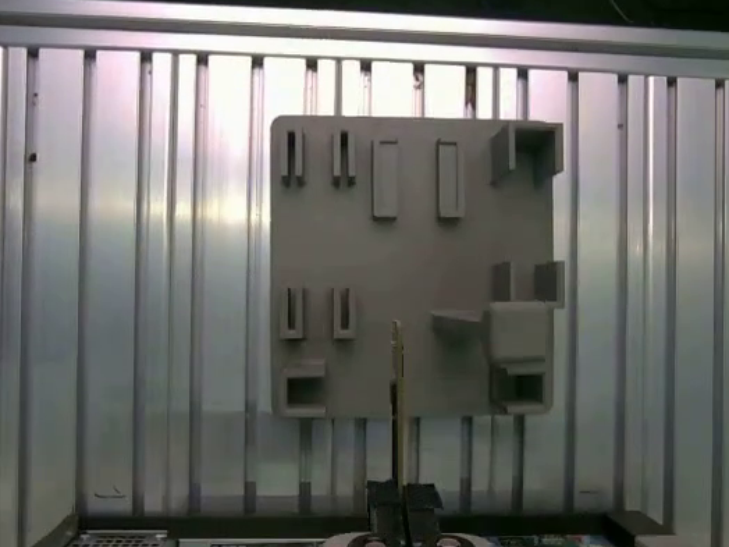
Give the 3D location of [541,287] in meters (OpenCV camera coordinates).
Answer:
(0.126, 0.010, 0.392)

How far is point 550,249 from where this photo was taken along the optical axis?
1.342 feet

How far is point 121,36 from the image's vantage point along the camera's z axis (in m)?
0.402

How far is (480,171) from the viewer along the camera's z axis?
40.8cm

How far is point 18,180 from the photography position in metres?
0.391

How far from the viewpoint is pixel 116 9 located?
1.321ft

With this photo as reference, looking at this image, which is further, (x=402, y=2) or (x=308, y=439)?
(x=402, y=2)

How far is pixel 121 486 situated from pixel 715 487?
1.463 feet

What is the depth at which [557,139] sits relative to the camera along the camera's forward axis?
0.375 metres

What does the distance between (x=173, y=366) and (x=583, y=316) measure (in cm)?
30.6

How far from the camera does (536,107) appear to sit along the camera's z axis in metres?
0.422

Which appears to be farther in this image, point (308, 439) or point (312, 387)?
point (308, 439)

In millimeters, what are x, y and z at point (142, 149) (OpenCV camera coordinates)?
(-161, -90, 402)

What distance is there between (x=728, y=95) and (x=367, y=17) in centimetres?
28.8

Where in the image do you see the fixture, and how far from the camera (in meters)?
(409, 247), 0.402 meters

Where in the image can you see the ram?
(398,387)

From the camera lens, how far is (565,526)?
15.15 inches

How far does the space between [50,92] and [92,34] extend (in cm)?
5.2
